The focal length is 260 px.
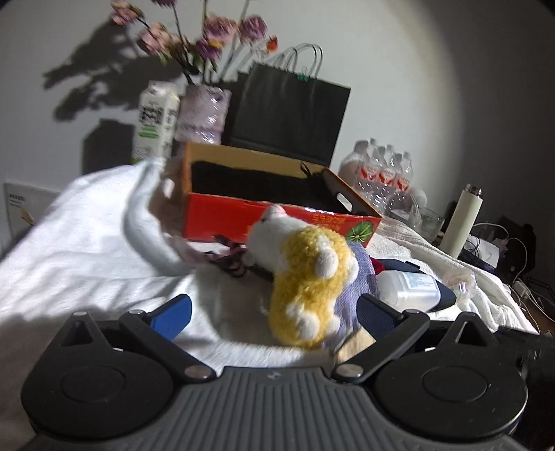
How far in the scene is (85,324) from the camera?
0.071m

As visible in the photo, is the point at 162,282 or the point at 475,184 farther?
the point at 475,184

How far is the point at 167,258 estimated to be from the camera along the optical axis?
10.76 inches

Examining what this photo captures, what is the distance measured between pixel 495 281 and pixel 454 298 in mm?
183

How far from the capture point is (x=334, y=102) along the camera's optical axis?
547 millimetres

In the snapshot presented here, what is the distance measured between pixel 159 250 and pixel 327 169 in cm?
43.2

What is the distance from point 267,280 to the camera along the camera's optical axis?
10.04 inches

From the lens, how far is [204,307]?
209 mm

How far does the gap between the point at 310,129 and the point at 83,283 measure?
0.546m

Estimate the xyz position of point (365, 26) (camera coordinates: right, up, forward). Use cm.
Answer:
(25.8, 59.3, 53.5)

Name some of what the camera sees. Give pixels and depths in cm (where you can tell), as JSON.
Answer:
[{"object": "milk carton", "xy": [156, 125], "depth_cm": 46.3}, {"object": "white towel", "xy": [80, 243], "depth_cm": 23.4}, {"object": "purple pouch", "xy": [361, 274]}, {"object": "cream flask", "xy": [463, 222], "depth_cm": 54.3}, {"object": "frosted plastic bottle", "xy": [406, 288], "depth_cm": 24.8}, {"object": "plush", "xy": [309, 288], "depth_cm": 19.5}]

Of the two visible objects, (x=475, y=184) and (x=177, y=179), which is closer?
(x=177, y=179)

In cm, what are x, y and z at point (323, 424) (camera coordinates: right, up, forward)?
(1.0, -3.9, 4.2)

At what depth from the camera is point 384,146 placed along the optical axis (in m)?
0.704

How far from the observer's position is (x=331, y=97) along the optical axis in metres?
0.543

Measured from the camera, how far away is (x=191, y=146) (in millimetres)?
446

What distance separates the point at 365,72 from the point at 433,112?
27.7cm

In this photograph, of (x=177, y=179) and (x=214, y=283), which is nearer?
(x=214, y=283)
